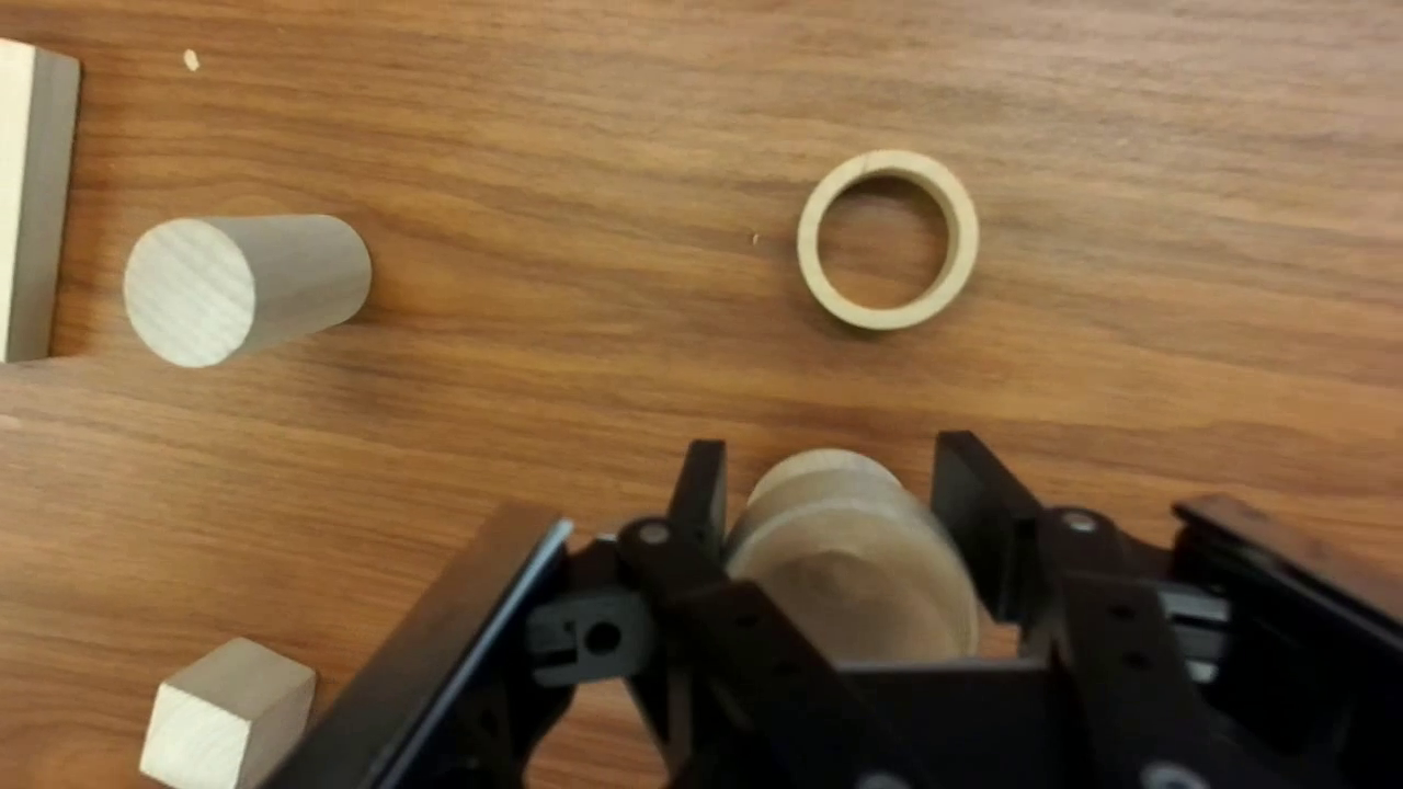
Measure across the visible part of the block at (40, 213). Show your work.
Real span ≈ 9.1 cm
Opposite edges: (40, 49), (40, 357)
Apparent span = 357 − 49 = 308 px
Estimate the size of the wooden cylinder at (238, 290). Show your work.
Real span ≈ 6.2 cm
Opposite edges: (124, 294), (368, 287)
Apparent span = √((368 − 124)² + (294 − 287)²) = 244 px
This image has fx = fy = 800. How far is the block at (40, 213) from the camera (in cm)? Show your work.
Depth = focal length × real span ÷ apparent span = 800 × 9.1 ÷ 308 = 23.6 cm
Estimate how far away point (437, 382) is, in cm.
24.1
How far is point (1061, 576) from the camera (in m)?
0.109
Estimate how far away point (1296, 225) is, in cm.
20.0
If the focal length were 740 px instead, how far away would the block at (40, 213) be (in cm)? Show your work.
Depth = focal length × real span ÷ apparent span = 740 × 9.1 ÷ 308 = 21.9 cm
